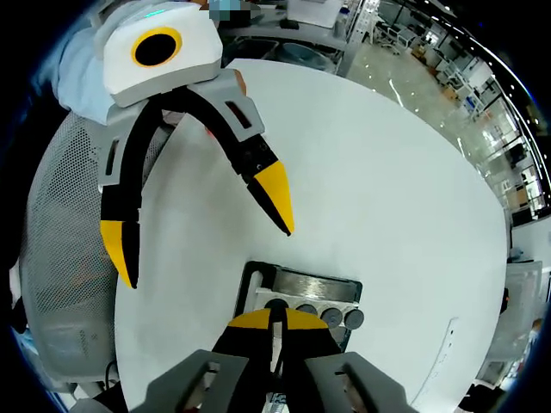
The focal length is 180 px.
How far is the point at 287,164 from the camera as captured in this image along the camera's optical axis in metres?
0.221

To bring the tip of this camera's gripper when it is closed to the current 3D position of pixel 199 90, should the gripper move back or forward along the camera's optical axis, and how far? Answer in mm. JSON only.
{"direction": "back", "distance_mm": 41}

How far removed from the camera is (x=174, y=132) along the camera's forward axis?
8.69 inches

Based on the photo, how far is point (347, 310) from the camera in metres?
0.138

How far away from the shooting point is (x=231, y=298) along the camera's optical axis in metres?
0.179

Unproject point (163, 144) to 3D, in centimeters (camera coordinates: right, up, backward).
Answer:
(-17.4, 11.3, -21.9)

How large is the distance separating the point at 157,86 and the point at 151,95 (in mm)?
12

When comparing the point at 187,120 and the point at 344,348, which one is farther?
the point at 187,120

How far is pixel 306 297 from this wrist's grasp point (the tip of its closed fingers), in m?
0.028

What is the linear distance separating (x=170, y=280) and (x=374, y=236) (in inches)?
10.09

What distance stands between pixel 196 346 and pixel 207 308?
5.6 cm

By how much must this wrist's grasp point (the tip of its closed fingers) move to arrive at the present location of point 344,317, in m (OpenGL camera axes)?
(0.052, -0.021, -0.004)

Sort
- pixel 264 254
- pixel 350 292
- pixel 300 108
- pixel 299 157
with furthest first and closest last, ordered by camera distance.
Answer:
pixel 300 108 > pixel 299 157 > pixel 264 254 > pixel 350 292

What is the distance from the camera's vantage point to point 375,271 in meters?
0.200

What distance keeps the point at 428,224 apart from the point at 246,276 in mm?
290

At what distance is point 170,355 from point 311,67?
51.54 inches

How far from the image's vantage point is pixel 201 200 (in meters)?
0.201

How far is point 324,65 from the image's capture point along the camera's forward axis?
808 millimetres

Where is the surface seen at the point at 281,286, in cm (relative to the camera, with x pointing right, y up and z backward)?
(0.3, -5.7, -14.5)

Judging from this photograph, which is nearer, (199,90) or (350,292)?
(199,90)

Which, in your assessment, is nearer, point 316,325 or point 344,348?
point 316,325

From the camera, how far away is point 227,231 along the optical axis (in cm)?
19.6

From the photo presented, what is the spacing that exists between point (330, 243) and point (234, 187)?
13.0 cm

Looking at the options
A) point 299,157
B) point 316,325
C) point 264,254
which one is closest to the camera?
point 316,325

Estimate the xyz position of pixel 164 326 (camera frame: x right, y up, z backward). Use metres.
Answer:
(-0.138, -0.131, -0.161)

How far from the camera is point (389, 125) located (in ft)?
0.870

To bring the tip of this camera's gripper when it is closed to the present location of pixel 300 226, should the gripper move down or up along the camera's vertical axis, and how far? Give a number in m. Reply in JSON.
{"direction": "up", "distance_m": 0.053}
